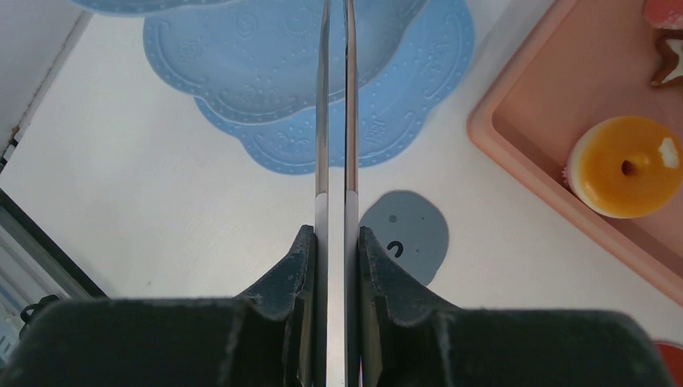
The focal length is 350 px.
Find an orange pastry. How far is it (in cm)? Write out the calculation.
Location: (624, 168)
Endpoints: (594, 210), (659, 123)
Span in the image = sqrt((659 - 594)**2 + (210 - 123)**2) = 109 px
Physical span ~ 6.8 cm
Distance = focal length * physical span / span in the image = 350 * 6.8 / 109 = 21.8 cm
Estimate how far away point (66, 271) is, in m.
0.400
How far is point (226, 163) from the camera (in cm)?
34.6
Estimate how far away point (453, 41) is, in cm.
28.5
